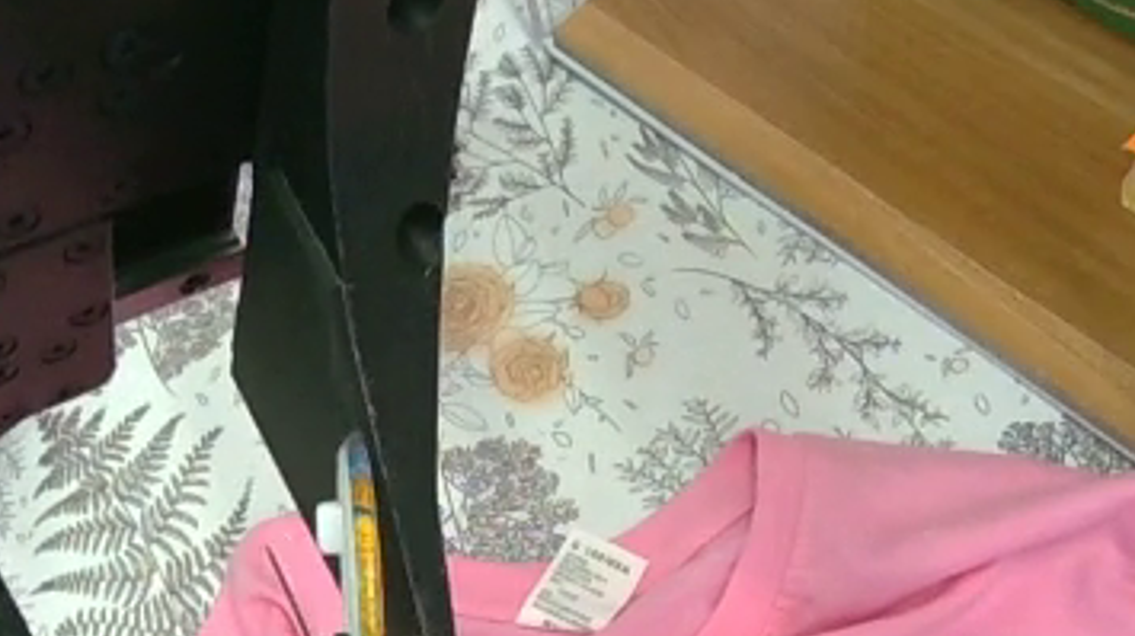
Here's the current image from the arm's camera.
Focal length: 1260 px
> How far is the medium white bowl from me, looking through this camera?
No medium white bowl visible.
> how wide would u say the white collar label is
28 mm.
